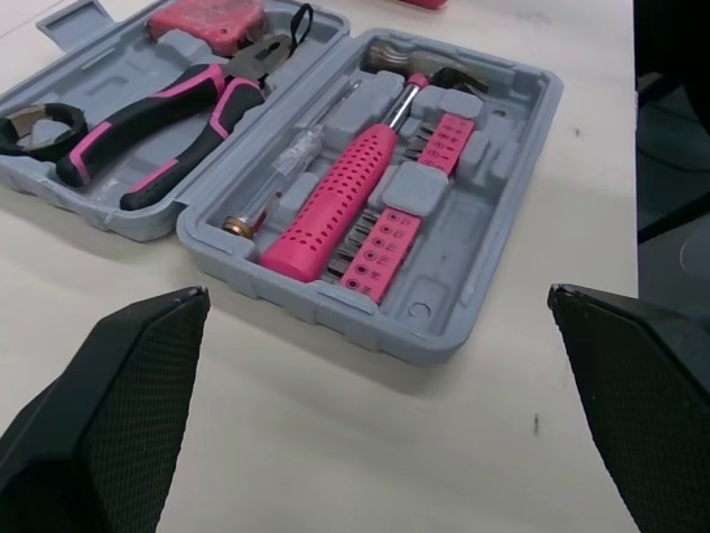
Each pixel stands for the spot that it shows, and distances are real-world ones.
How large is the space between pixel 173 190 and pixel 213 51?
0.406ft

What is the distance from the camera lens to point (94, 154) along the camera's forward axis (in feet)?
0.720

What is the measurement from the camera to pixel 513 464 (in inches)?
6.49

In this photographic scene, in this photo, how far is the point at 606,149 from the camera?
0.275 metres

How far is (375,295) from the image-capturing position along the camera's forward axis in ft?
0.599

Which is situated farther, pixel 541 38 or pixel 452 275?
pixel 541 38

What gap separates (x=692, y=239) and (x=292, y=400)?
1.023 feet

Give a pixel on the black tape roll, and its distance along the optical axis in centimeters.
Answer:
[31,129], 24.0 centimeters

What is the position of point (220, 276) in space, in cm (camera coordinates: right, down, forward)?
(-5.2, 0.4, 19.6)

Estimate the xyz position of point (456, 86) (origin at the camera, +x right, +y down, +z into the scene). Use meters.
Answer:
(0.056, -0.099, 0.281)

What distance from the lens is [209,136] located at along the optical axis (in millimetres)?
235

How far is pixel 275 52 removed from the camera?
285mm

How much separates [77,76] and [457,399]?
0.254m

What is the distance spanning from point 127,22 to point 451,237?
231 mm

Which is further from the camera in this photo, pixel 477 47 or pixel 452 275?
pixel 477 47

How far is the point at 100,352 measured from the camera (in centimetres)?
6.8

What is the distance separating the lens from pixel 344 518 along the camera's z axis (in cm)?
15.1

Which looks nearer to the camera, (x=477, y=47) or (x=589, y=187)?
(x=589, y=187)
